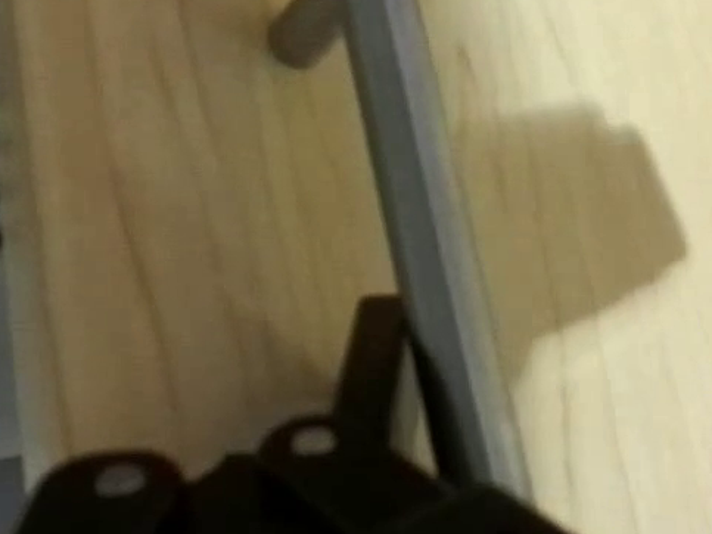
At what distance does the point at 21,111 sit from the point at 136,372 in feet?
0.127

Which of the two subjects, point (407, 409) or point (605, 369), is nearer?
point (407, 409)

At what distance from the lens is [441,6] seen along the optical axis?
0.198m

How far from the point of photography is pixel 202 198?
0.161 meters

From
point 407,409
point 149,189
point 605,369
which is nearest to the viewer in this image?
point 407,409

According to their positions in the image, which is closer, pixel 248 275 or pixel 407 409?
pixel 407 409

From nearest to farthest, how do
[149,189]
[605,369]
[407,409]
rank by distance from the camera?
[407,409] < [149,189] < [605,369]

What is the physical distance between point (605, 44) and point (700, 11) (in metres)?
0.035

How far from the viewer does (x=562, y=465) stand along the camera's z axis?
0.585ft

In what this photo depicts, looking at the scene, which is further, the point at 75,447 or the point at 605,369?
the point at 605,369

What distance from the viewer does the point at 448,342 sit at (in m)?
0.133

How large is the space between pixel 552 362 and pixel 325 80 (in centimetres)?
6.1

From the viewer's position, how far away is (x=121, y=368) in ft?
0.485

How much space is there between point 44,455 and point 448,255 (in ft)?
0.185

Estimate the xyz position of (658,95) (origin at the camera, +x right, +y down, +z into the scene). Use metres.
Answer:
(0.063, -0.036, 0.218)

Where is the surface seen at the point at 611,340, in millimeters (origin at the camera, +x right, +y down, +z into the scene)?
(46, 13, 192)

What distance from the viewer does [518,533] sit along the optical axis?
0.092m

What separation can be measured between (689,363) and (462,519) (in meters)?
0.117

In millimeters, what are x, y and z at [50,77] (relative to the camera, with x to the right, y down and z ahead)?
(-41, -26, 156)

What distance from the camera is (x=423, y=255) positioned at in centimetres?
13.6

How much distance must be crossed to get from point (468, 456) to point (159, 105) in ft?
0.231

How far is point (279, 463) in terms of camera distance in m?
0.114

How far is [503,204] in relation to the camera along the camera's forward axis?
19.0 cm
